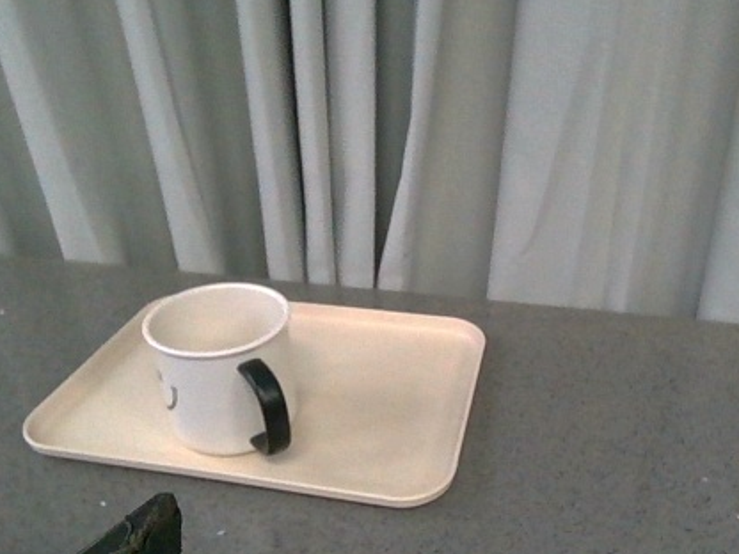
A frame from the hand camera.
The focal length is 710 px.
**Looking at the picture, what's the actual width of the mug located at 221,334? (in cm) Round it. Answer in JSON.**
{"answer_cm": 8}

